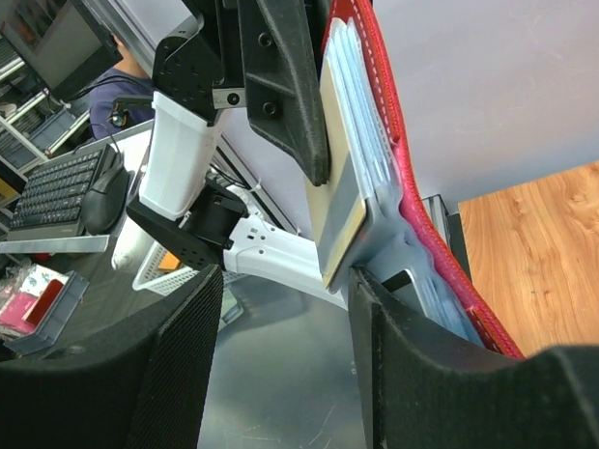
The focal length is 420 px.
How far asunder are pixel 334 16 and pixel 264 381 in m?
0.636

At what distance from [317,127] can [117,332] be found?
0.283ft

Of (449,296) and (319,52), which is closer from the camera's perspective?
(449,296)

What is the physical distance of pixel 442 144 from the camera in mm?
681

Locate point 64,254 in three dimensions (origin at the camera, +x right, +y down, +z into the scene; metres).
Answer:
(-2.335, 0.296, 4.122)

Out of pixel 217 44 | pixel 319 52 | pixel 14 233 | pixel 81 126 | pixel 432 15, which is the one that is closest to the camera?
pixel 319 52

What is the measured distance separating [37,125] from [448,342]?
462.9 cm

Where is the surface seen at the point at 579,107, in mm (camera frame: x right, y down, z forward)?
(414, -173, 604)

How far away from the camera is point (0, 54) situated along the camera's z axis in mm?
3694

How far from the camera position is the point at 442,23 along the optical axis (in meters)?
0.559

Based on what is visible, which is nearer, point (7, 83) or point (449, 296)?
point (449, 296)

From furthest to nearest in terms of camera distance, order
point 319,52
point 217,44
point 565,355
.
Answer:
point 217,44 → point 319,52 → point 565,355

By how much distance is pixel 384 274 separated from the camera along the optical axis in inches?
5.12

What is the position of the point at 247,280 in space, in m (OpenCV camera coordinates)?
(-0.109, 0.118, 0.881)

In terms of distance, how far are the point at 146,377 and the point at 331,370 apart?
0.580m

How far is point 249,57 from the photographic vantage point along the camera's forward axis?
180mm

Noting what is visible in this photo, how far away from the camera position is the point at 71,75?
2.006 feet

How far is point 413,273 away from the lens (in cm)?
11.7

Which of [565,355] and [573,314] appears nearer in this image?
[565,355]

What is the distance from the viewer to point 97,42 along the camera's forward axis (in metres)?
0.491

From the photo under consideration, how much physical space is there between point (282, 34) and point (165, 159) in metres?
0.275

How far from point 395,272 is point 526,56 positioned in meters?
0.586

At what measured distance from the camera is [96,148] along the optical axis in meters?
0.642
